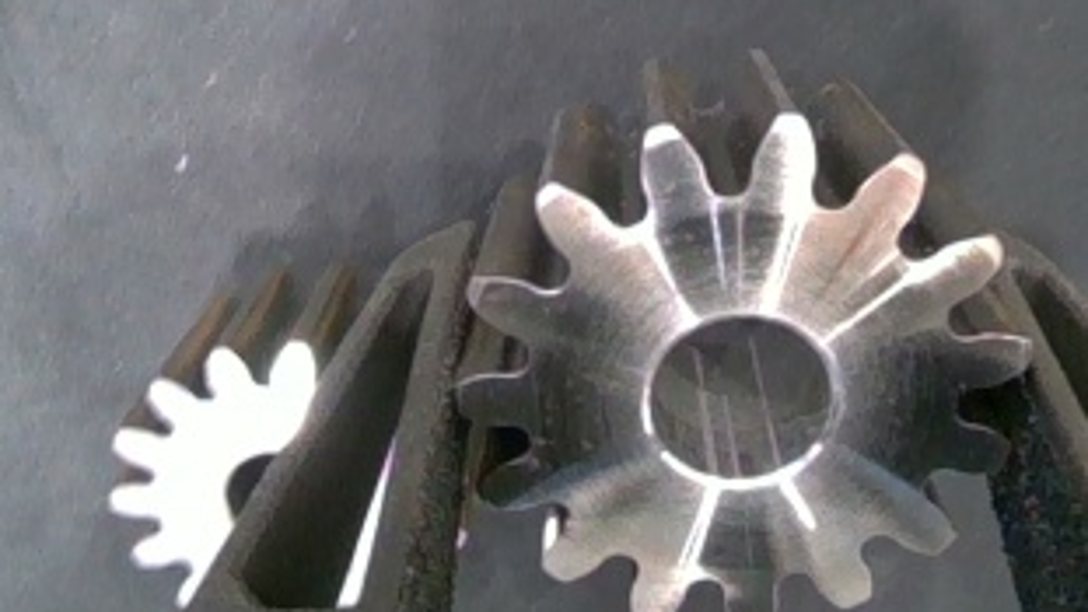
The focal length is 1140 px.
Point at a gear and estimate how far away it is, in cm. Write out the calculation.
Pixel: (743, 382)
Endpoints: (503, 502), (988, 237)
Span in pixels = √((988 − 503)² + (502 − 237)²) = 553 px
Real span ≈ 4.8 cm
Distance = focal length × real span / span in pixels = 1140 × 4.8 / 553 = 9.9 cm
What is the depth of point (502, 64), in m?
0.138
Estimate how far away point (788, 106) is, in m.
0.097
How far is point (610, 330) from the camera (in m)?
0.097
